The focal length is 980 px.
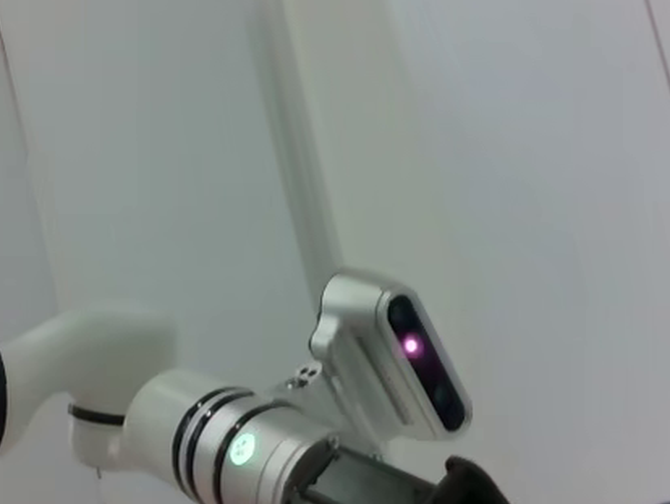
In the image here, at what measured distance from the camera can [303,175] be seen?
1509 mm

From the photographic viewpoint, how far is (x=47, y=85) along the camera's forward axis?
1.468 m

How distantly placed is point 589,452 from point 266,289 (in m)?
0.669

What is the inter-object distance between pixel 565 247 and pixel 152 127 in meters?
0.805

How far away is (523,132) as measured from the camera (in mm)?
873

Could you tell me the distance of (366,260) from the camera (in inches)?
51.77

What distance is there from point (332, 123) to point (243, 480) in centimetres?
102.2

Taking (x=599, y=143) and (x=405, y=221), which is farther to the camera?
(x=405, y=221)

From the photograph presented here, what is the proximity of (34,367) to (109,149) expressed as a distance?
1.061m

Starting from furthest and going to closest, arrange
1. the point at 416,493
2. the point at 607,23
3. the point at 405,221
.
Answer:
1. the point at 405,221
2. the point at 607,23
3. the point at 416,493

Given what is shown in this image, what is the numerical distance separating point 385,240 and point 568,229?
1.371 feet

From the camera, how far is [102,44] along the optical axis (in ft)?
4.870

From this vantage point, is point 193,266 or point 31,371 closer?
point 31,371

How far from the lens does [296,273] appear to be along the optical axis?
1445mm

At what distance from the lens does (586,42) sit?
76.8 cm

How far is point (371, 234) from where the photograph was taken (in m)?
1.283

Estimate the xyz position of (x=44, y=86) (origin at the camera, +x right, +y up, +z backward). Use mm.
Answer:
(-438, 249, -1467)

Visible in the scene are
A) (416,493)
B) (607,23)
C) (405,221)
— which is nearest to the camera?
(416,493)

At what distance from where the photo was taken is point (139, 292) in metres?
1.429

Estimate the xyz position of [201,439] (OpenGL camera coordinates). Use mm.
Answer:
(-54, -76, -394)

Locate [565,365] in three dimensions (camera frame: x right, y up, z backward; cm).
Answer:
(20.2, -10.0, -87.4)

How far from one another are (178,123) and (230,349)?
13.77 inches

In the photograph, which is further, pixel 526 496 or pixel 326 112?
pixel 326 112
